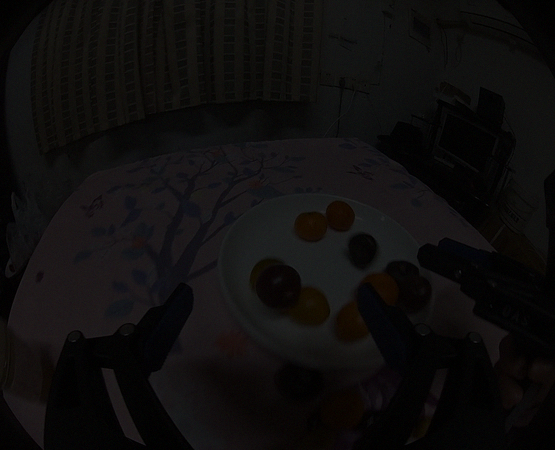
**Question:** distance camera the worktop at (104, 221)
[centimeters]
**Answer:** 29.4 centimetres

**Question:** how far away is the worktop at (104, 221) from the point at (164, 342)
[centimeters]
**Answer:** 34.5 centimetres

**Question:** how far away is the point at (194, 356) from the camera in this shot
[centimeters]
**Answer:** 16.1 centimetres

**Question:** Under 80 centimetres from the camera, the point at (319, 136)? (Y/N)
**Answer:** N

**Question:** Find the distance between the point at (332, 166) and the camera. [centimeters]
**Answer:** 49.1 centimetres

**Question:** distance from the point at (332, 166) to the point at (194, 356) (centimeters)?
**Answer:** 47.7 centimetres

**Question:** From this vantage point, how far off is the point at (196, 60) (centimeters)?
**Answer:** 59.3 centimetres

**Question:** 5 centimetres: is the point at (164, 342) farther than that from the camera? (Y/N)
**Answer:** Y

